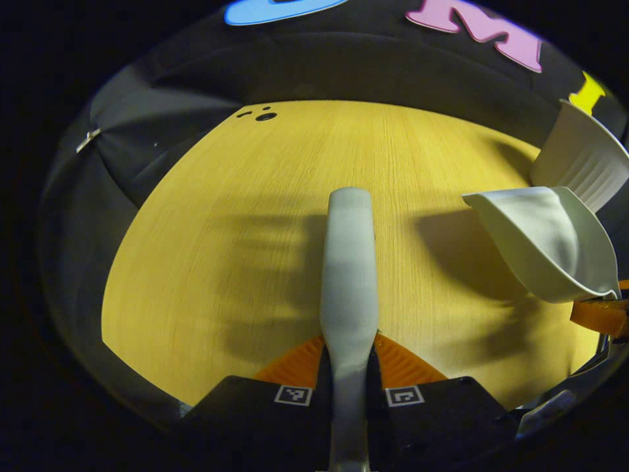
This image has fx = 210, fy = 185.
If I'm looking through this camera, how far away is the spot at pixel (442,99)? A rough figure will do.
approximately 35 cm
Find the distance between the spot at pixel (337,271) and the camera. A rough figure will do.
approximately 13 cm
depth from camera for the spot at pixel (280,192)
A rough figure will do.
approximately 27 cm
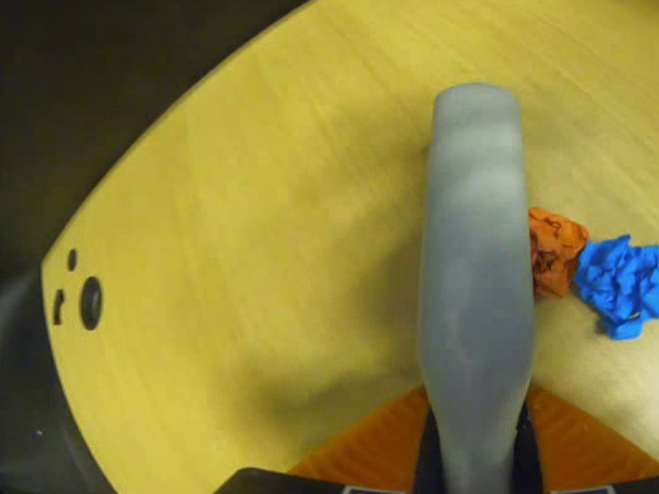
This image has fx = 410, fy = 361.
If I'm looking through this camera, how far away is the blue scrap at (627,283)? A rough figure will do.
approximately 11 cm
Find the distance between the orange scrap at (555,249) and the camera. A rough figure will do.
approximately 13 cm
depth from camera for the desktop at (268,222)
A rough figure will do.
approximately 22 cm
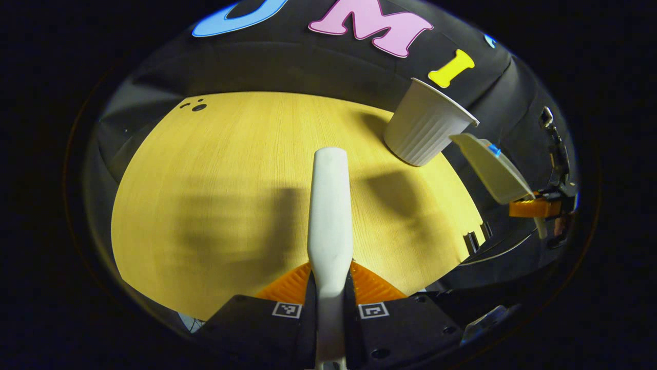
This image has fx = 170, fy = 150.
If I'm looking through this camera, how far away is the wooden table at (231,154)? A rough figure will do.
approximately 27 cm
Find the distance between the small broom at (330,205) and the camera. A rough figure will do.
approximately 13 cm
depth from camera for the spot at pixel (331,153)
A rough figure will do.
approximately 16 cm
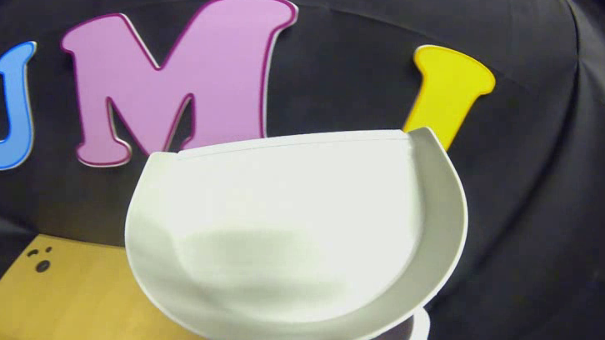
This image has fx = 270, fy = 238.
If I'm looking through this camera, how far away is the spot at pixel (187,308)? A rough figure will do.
approximately 11 cm
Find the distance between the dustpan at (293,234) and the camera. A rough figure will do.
approximately 16 cm
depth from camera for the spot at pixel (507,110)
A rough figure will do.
approximately 28 cm
